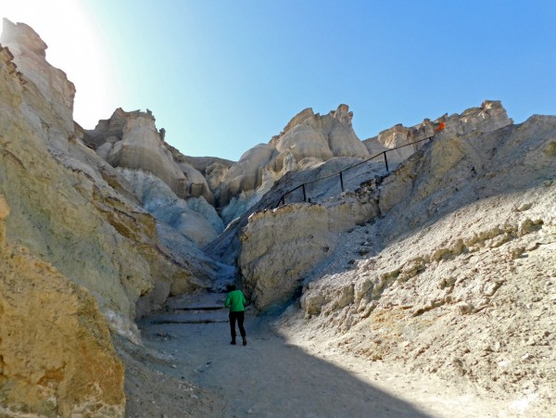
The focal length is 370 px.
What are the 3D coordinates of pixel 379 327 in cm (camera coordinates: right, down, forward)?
(182, 213, 655)

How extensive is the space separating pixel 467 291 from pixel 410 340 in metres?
1.17

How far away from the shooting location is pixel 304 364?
19.6 ft

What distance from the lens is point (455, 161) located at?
34.5 ft

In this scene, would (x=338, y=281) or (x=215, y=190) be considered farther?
(x=215, y=190)

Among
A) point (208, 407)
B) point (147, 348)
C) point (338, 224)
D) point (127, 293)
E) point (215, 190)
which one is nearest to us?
point (208, 407)

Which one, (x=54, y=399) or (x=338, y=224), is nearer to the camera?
(x=54, y=399)

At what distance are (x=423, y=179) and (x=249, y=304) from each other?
255 inches

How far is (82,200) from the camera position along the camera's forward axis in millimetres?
7473

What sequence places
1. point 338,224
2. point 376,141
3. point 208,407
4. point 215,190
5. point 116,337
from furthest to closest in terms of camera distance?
point 376,141
point 215,190
point 338,224
point 116,337
point 208,407

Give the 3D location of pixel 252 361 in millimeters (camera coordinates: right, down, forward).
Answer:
(-430, 2578, 6160)

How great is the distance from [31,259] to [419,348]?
5042 millimetres

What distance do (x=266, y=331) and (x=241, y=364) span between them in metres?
3.23

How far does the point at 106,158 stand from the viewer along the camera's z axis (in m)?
38.5

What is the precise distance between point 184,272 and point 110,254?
5.80 meters

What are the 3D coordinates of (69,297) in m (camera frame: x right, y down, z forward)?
(-1.64, 0.70, 2.89)

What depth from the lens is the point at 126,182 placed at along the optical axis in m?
24.3

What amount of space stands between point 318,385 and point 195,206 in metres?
34.5

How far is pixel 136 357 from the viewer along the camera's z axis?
495cm

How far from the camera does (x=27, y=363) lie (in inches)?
99.0

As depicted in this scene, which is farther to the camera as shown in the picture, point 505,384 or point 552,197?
point 552,197

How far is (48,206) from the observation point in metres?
6.43

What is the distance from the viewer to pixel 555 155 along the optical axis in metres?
8.02
